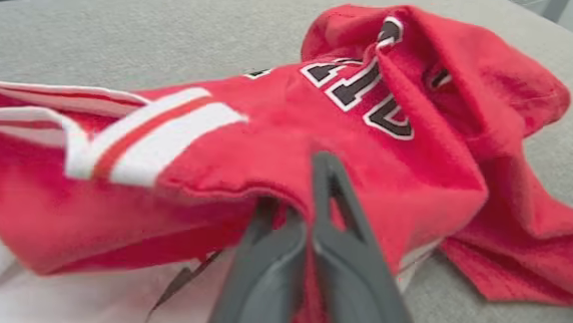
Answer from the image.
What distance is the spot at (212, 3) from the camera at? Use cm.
41.7 cm
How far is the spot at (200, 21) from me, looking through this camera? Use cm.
38.1 cm
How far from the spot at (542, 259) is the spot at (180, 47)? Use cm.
25.8 cm
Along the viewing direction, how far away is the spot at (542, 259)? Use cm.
22.8 cm
